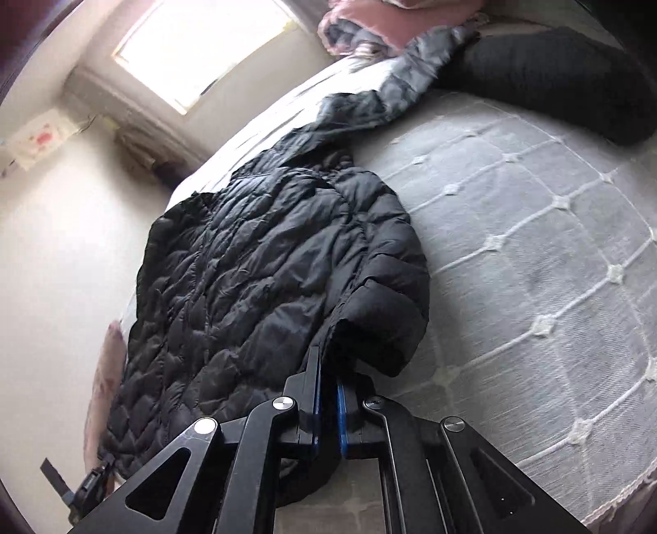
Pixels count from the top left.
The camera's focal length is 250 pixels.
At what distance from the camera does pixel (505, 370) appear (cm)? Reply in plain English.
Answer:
Along the camera's viewing axis, pixel (505, 370) is 12.1 cm out.
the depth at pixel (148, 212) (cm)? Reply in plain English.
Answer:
The camera is separated from pixel (148, 212) by 181.5 cm.
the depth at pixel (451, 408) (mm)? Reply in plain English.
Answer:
Looking through the camera, pixel (451, 408) is about 127 mm away.
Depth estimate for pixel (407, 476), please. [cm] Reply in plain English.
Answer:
Pixel (407, 476) lies at roughly 4.5 cm from the camera.
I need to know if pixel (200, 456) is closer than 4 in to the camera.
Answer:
yes
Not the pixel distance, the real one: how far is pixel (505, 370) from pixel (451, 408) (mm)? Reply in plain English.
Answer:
A straight line from pixel (505, 370) to pixel (451, 408) would be 40 mm long.
